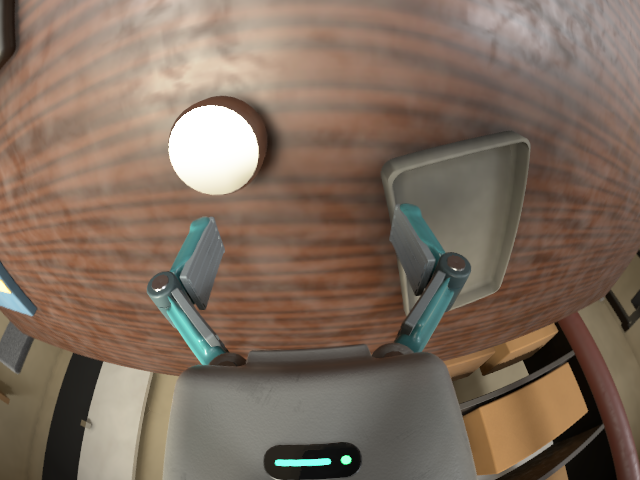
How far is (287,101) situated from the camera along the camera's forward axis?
0.500 feet

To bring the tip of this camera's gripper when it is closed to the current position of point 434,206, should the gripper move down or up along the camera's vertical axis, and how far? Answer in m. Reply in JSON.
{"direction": "up", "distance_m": 0.023}

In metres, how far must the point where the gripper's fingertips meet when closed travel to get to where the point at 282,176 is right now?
0.07

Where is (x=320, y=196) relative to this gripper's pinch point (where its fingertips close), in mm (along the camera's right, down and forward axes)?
(8, -28, 67)

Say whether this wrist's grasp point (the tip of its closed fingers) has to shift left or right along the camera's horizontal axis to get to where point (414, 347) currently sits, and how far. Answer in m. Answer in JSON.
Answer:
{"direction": "right", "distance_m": 0.040}

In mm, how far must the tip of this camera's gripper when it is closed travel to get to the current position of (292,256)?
111

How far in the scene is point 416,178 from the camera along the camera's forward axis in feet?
0.64

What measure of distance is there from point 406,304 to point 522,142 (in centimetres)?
21.0

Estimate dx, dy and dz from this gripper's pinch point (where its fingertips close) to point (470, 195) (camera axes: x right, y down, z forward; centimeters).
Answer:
(15.0, -3.5, 7.0)

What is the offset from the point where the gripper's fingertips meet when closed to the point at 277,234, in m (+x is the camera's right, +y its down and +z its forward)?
(-0.030, 0.002, 0.089)

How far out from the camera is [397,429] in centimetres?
4.0

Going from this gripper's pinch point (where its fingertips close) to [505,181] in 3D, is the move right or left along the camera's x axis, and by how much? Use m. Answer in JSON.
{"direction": "right", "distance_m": 0.191}

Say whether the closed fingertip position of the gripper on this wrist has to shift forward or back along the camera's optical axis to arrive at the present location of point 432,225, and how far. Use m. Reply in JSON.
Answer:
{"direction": "forward", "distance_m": 0.091}

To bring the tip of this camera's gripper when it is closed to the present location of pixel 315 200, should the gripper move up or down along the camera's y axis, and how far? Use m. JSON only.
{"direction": "up", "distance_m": 0.025}

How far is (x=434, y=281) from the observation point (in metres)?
0.09

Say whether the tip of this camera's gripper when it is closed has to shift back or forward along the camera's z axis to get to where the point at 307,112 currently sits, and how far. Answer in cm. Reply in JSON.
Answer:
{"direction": "forward", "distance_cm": 2.3}

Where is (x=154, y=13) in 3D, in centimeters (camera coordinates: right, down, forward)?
(-11.3, -15.4, 9.4)

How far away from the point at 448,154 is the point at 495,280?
22.3 centimetres

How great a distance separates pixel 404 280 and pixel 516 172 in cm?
15.8

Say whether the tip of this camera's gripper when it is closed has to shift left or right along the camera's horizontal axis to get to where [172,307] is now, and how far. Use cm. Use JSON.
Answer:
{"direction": "left", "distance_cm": 5.2}
